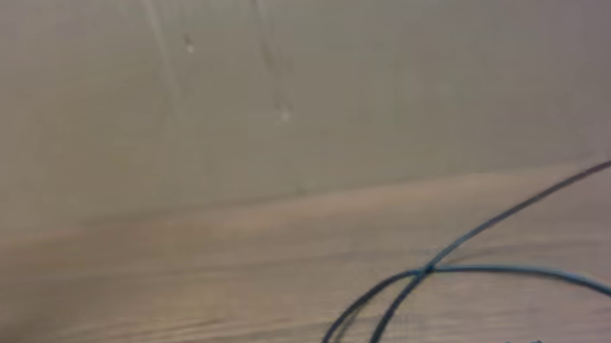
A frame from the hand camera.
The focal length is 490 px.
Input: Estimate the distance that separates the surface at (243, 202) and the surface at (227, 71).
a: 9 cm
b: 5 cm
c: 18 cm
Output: c
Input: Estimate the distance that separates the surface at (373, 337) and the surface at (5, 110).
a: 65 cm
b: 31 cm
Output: a
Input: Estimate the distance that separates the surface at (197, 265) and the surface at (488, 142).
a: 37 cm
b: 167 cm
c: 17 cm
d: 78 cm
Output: a
